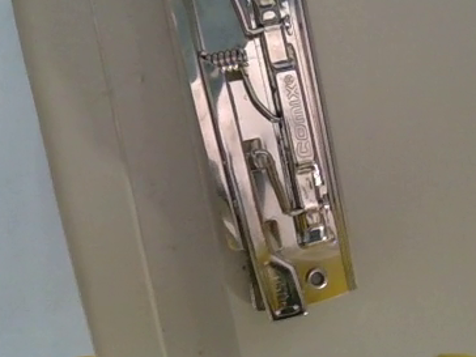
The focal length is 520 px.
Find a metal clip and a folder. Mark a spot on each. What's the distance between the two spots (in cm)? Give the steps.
Metal clip: at (267, 127), depth ~ 13.9 cm
Folder: at (470, 139), depth ~ 14.8 cm
Offset in the image plane ~ 5.9 cm
Depth offset = 14.8 - 13.9 = 0.9 cm
Straight-line distance = sqrt(offset in the image plane**2 + depth offset**2) = sqrt(5.9**2 + 0.9**2) = 6.0 cm
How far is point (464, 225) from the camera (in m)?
0.149
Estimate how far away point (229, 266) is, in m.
0.143
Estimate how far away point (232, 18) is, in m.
0.137
